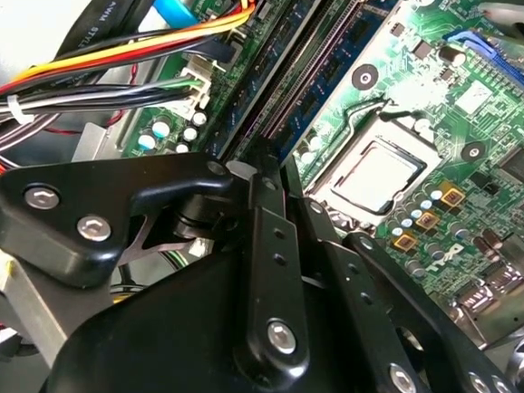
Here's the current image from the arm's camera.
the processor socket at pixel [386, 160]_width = 2.1in
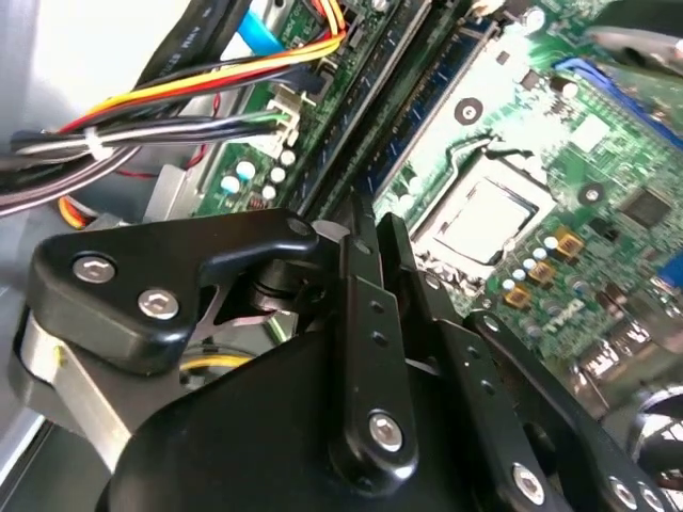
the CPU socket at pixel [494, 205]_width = 2.2in
